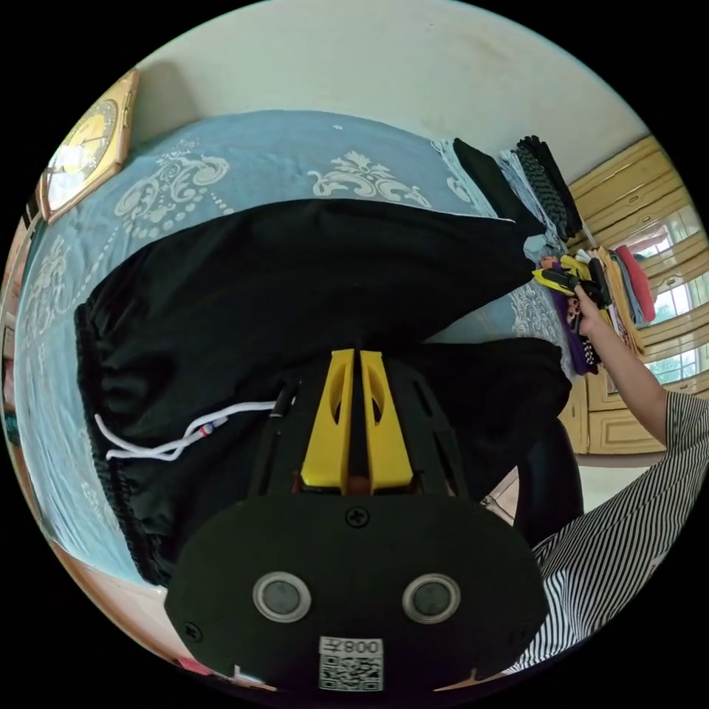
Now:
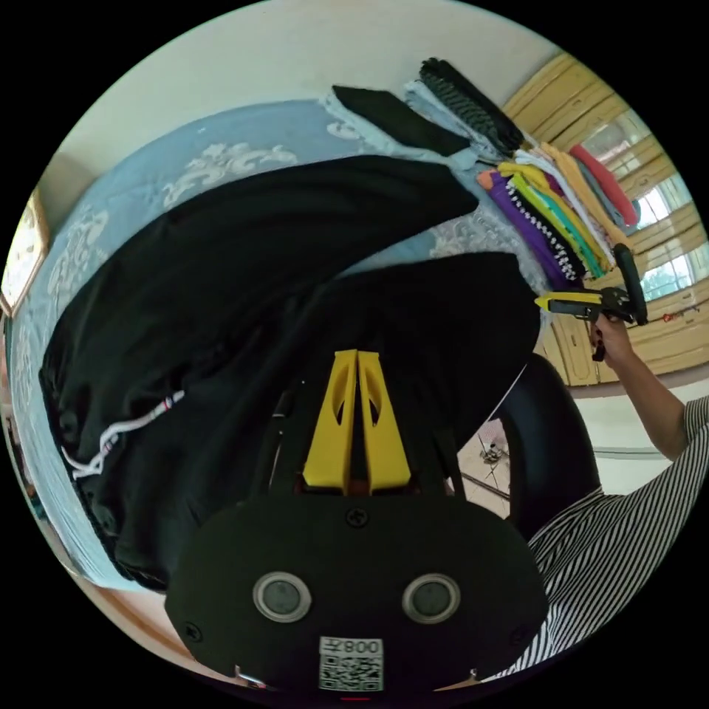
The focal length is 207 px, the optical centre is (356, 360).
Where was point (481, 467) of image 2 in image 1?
hidden
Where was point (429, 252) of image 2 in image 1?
[511, 329]
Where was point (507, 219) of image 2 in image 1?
[554, 304]
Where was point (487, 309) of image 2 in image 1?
[537, 379]
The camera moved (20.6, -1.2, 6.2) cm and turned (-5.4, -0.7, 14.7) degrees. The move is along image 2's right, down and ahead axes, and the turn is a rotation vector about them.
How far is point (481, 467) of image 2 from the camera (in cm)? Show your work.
Match in image 1: hidden, so can't triangulate
Depth by eye ≈ 107.1 cm
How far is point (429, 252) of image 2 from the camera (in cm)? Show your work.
Match in image 1: (511, 329)
Lens distortion: too large to triangulate
Depth by eye ≈ 32.8 cm
